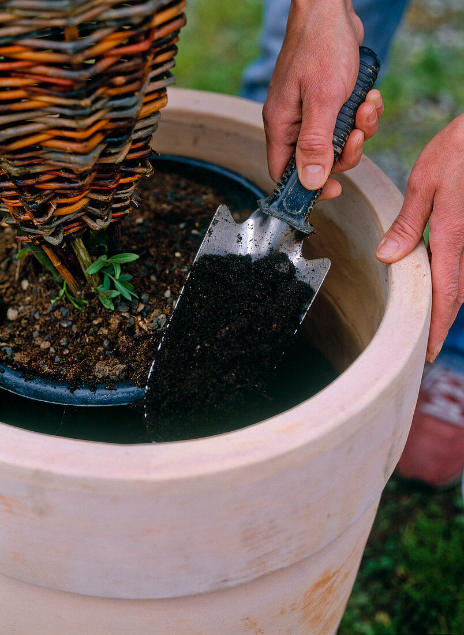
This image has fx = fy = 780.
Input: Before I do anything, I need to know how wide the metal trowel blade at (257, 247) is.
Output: My estimate is 8.4 centimetres.
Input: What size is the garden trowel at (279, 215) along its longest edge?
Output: My estimate is 28.6 centimetres.
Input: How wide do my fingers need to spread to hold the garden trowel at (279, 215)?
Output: 8.2 centimetres wide.
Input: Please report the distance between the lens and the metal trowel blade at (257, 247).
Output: 52.5 centimetres.
